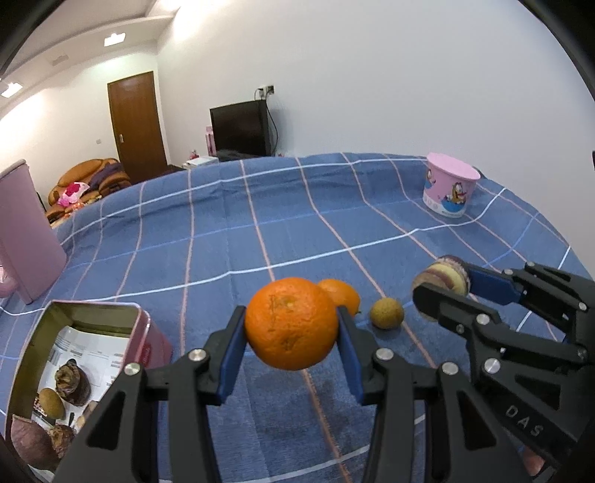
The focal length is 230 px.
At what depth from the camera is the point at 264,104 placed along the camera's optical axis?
1276 millimetres

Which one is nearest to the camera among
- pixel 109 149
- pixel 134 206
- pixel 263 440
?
pixel 263 440

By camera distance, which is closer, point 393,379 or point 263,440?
point 393,379

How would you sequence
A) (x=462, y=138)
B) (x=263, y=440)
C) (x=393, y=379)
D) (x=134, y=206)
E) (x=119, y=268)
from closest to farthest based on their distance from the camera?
(x=393, y=379) < (x=263, y=440) < (x=119, y=268) < (x=134, y=206) < (x=462, y=138)

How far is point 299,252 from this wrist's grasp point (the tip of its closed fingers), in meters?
0.12

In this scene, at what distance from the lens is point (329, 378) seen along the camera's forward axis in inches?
5.32

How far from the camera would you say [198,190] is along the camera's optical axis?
1.033 feet

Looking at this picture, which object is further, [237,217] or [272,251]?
[237,217]

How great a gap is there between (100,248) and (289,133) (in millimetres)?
1432

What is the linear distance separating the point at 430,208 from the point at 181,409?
1.332ft

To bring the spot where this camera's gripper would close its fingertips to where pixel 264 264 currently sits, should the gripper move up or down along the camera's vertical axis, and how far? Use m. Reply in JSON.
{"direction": "up", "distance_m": 0.024}

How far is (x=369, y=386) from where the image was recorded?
65mm

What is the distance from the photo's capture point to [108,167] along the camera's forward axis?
2.32 metres

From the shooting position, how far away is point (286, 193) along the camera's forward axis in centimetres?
33.3

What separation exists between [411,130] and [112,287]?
1.17 meters

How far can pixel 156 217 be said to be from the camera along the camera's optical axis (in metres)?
0.30

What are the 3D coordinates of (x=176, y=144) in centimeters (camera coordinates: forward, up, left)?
(306.4, 179.8, 187.5)

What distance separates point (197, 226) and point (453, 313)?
0.30 metres

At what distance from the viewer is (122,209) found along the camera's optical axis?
0.29 metres

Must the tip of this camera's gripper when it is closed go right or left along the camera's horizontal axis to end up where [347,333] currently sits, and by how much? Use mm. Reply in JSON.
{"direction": "right", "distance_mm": 25}

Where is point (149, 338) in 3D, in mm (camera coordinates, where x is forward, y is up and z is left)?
(125, -57, 96)

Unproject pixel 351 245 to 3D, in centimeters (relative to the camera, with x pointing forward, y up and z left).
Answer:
(25.3, 1.0, -6.9)

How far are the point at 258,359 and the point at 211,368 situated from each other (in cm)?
8.4

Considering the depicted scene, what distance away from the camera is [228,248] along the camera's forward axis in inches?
10.20

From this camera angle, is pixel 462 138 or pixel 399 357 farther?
pixel 462 138

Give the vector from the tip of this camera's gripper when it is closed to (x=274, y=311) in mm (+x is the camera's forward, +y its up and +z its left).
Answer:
(-35, 10, 7)

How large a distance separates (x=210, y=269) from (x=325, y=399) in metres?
0.17
